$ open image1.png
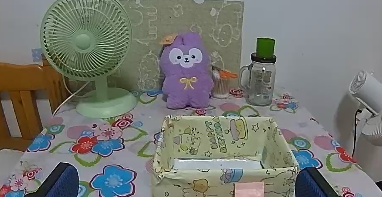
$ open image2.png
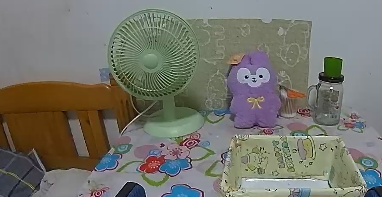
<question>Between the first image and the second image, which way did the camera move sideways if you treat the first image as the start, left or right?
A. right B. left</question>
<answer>B.</answer>
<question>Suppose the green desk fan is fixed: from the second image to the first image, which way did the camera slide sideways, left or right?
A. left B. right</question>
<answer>B.</answer>
